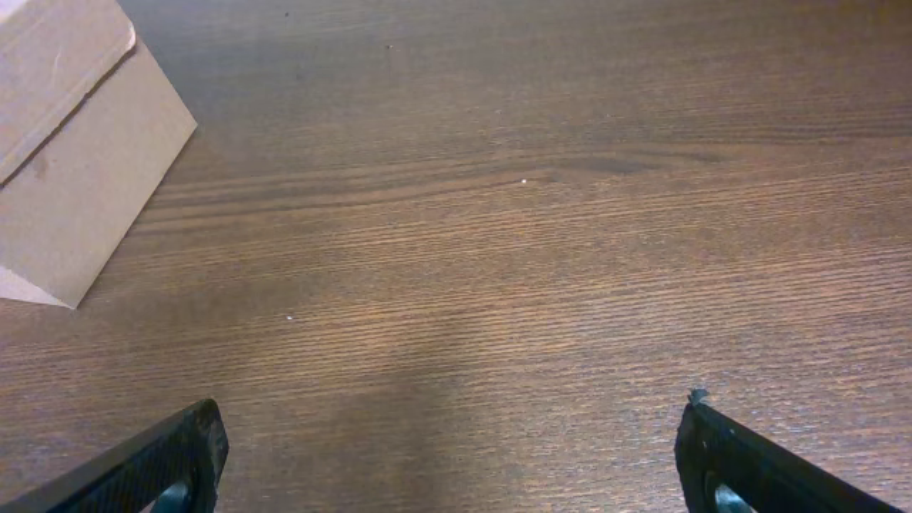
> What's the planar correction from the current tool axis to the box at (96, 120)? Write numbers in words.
Seven inches left, one inch up.
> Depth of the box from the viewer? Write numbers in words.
Nine inches.
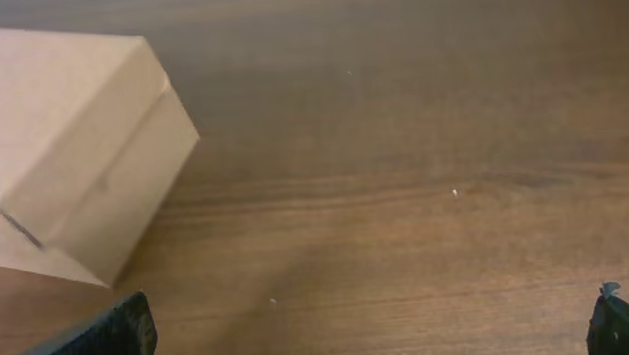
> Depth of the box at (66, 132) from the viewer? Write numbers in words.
Nine inches.
